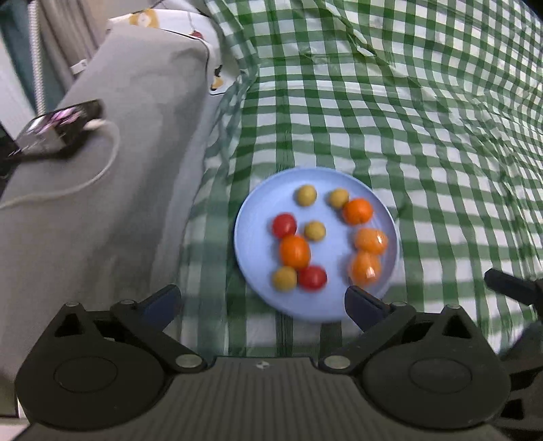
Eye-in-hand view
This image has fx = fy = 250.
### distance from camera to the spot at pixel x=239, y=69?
I'd estimate 45.5 centimetres.

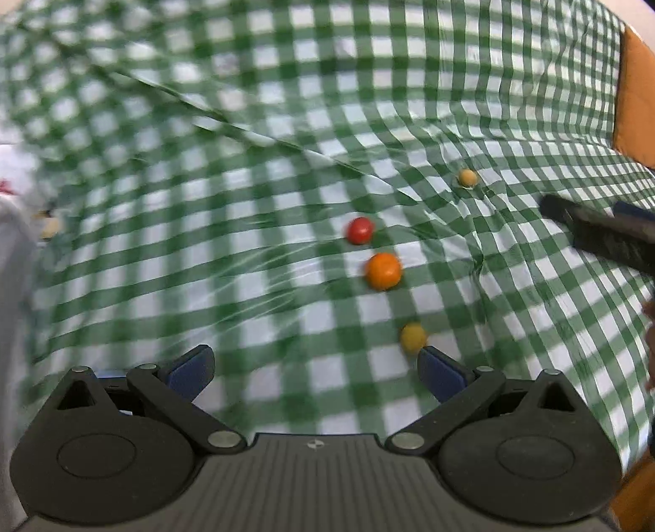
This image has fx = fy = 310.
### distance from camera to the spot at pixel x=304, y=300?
I'd estimate 31.8 centimetres.

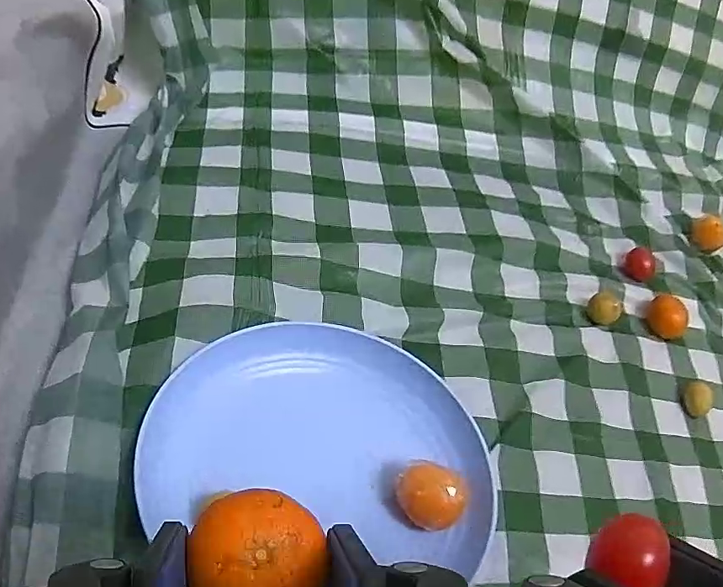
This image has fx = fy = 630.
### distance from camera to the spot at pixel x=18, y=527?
I'd estimate 24.5 centimetres.

